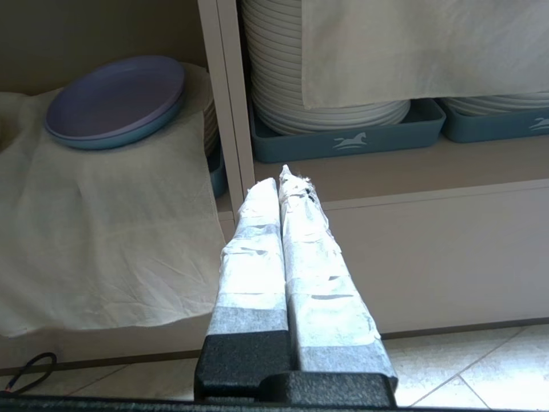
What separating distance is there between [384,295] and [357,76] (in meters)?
0.34

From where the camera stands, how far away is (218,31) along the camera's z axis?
1.025 feet

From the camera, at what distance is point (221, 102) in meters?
0.35

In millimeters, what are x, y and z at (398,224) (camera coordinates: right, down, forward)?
(159, 23, 488)

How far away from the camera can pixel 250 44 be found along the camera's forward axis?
45.4 cm

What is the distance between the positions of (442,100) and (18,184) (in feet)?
1.83

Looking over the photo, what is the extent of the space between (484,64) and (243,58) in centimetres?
28.9

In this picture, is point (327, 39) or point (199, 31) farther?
point (199, 31)

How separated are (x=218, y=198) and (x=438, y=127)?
1.001 ft

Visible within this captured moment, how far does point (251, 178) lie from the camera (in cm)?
41.7

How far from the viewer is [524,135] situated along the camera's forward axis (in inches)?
20.68

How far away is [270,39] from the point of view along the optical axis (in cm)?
42.5

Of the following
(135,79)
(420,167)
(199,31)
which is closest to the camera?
(420,167)

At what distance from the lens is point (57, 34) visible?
58.2cm

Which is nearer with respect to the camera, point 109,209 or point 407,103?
point 109,209

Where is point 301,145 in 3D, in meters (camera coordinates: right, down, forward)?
(0.034, -0.080, 0.495)

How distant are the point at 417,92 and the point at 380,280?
270 mm

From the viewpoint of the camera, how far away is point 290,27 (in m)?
0.40

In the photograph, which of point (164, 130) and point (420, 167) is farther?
point (420, 167)

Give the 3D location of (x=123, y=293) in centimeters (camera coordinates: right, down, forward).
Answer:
(-20.1, 11.7, 47.5)

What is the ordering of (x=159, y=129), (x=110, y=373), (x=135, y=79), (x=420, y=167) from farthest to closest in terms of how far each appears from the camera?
(x=110, y=373) → (x=135, y=79) → (x=420, y=167) → (x=159, y=129)

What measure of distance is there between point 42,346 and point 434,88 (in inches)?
29.13

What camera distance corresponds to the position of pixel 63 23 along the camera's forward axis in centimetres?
57.2
